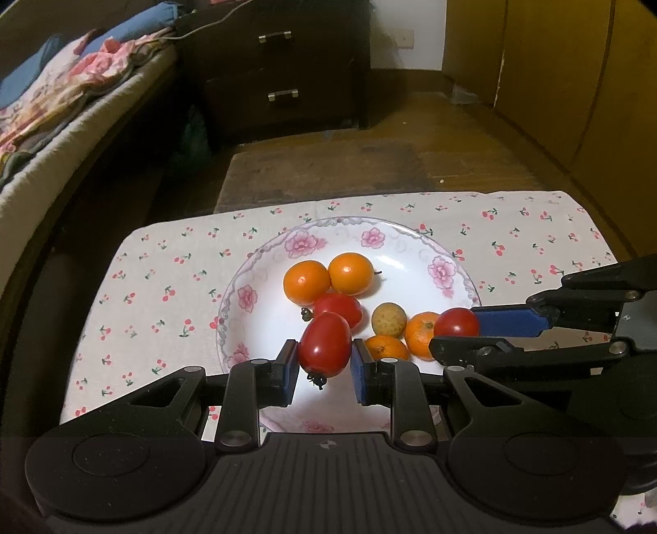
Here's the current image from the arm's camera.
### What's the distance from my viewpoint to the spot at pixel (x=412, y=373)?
roughly 10 cm

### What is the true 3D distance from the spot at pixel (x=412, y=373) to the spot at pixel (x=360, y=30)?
roughly 95 cm

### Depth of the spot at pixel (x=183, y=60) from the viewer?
roughly 66 cm

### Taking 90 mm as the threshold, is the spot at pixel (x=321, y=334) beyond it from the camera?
yes

